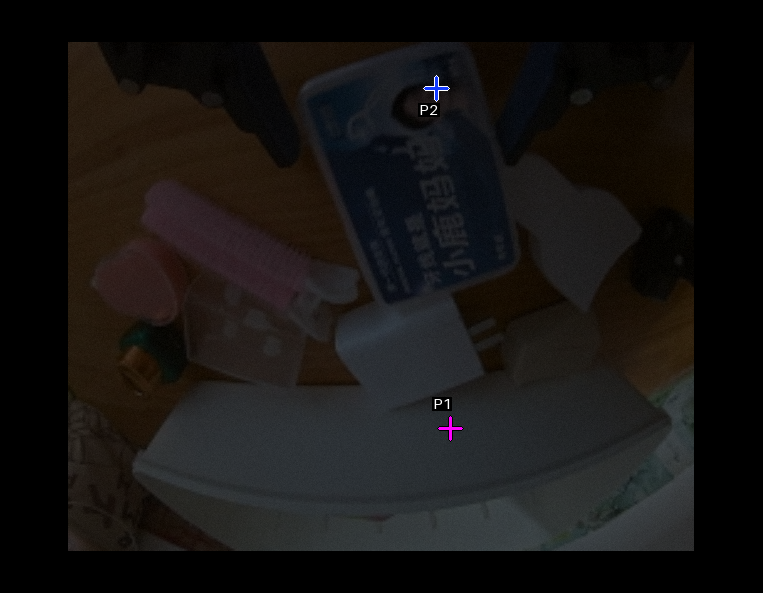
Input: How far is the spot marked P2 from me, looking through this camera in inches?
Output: ~3.1 in
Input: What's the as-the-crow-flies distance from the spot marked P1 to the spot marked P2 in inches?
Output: ~5.9 in
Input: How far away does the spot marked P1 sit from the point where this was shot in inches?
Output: ~5.8 in
